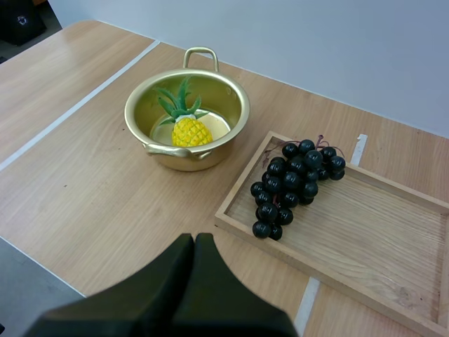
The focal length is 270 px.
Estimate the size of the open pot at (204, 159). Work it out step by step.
Actual size ≈ 16.0 cm
Edge pixels: (158, 74), (225, 157)
Apparent size = sqrt((225 - 158)^2 + (157 - 74)^2) = 107 px
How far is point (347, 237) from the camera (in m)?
0.325
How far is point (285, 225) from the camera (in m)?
0.311
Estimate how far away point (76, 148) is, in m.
0.412
